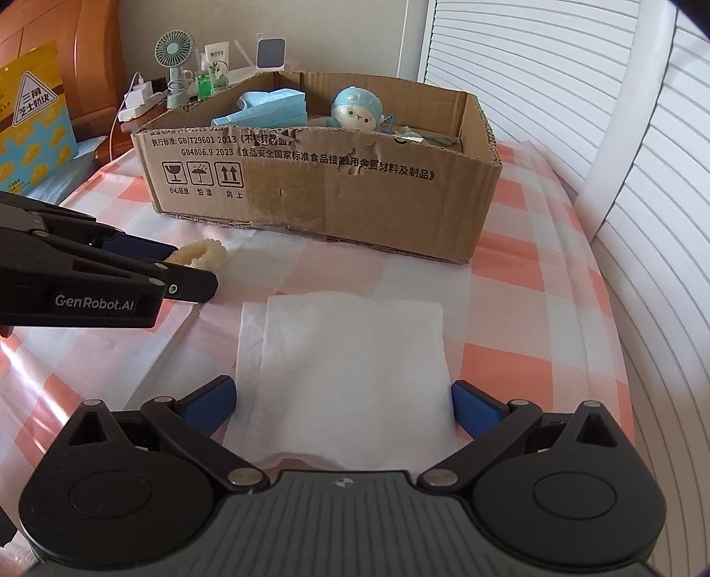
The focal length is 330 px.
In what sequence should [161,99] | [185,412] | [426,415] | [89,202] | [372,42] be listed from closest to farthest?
1. [185,412]
2. [426,415]
3. [89,202]
4. [161,99]
5. [372,42]

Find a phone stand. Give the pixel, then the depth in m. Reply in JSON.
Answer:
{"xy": [271, 54], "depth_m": 0.581}

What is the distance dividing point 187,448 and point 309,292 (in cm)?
13.9

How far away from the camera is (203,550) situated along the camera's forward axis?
0.036m

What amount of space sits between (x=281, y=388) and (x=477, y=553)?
0.113 meters

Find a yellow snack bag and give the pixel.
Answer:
(30, 120)

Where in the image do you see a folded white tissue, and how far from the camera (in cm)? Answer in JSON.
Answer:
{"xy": [341, 354], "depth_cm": 15.0}

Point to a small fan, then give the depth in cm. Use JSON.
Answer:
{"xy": [175, 56], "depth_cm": 55.6}

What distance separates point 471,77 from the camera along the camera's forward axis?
1.814ft

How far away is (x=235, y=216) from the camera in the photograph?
227mm

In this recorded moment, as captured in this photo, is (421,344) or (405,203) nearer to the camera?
(421,344)

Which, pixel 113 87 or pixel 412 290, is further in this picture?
pixel 113 87

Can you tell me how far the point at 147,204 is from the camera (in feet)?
0.845

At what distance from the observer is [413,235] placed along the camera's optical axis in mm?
201

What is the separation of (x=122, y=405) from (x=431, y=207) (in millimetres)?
204

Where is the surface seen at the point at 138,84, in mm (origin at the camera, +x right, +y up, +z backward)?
(-528, 565, -580)

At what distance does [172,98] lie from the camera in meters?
0.627

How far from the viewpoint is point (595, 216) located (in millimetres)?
283

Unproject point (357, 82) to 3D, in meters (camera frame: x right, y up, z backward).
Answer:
(0.017, 0.272, -0.339)

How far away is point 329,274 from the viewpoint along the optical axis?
0.675ft

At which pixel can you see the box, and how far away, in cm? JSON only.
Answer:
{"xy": [355, 194], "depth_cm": 18.9}

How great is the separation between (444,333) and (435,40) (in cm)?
91.4
